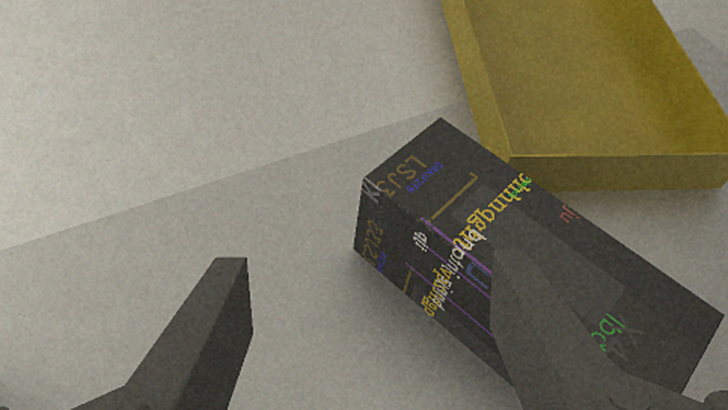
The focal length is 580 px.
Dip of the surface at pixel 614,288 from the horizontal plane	0°
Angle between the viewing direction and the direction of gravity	36°
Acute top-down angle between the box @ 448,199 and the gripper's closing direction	44°
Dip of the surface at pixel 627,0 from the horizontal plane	90°
